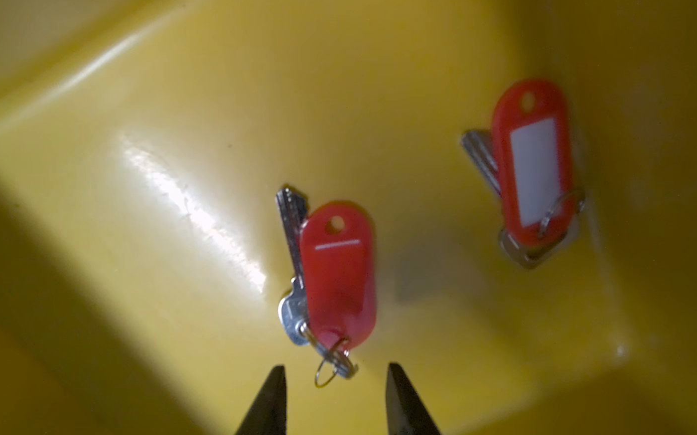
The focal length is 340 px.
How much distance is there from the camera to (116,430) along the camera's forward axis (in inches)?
4.87

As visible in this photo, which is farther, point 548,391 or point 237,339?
point 548,391

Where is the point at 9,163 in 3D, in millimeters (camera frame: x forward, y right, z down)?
(87, -95, -14)

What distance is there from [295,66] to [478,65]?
0.052m

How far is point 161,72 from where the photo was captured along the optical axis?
0.085m

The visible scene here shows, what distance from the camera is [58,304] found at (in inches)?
4.07

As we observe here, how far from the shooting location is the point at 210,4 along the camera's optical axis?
0.082 metres

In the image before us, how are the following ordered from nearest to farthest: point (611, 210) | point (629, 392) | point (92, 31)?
point (92, 31) < point (611, 210) < point (629, 392)

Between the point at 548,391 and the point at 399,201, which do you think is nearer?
the point at 399,201

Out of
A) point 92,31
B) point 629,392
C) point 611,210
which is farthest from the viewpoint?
point 629,392

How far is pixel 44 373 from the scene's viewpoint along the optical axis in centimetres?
11.0

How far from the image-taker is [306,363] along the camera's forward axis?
0.125 metres

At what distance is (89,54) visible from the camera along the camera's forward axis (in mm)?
81

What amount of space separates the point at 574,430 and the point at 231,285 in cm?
13.6

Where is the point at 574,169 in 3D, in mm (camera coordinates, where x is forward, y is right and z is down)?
(111, 72, -14)

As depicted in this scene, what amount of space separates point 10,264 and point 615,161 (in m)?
0.184

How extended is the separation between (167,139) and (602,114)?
12.4 centimetres

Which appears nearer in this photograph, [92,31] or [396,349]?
[92,31]

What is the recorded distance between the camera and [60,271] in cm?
10.0

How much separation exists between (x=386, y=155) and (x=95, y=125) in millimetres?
83

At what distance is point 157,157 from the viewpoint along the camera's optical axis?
3.65 inches

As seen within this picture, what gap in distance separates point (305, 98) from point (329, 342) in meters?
0.076

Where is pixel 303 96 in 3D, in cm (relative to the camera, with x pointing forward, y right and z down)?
(9.3, -1.3, -3.2)
